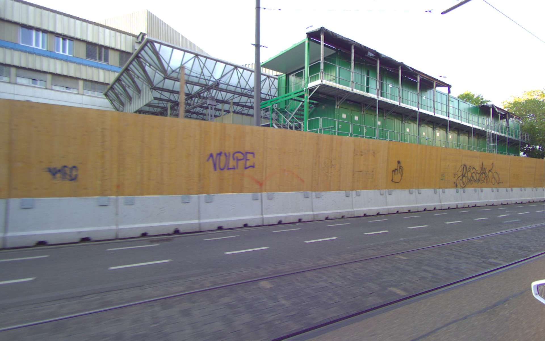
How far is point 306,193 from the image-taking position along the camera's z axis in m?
9.85

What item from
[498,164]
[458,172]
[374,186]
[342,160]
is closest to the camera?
[342,160]

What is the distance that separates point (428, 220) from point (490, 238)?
8.77 ft

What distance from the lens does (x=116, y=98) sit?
89.3 ft

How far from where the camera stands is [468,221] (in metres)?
9.50

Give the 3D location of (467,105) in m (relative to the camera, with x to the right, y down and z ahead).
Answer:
(19.49, -6.49, 28.29)

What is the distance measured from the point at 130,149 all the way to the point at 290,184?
195 inches

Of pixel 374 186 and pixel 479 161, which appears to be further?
pixel 479 161

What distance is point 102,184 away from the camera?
675cm

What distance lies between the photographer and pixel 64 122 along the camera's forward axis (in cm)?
632

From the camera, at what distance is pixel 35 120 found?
607 centimetres

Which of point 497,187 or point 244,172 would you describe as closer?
point 244,172

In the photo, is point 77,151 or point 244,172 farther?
point 244,172

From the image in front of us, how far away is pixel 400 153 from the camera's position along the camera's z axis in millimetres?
12398

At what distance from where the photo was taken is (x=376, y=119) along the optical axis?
62.5ft

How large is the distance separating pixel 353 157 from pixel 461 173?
8409 millimetres

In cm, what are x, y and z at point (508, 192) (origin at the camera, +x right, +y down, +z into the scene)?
(1526, 125, 1823)

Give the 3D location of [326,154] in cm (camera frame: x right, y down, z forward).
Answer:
(189, -63, 1024)

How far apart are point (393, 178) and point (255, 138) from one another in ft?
22.7

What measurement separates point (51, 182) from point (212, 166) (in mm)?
3719

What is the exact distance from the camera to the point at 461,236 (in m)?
7.24

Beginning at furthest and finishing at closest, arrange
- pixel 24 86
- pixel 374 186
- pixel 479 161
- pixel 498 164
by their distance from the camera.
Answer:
pixel 24 86, pixel 498 164, pixel 479 161, pixel 374 186

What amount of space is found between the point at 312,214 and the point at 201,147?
4460mm
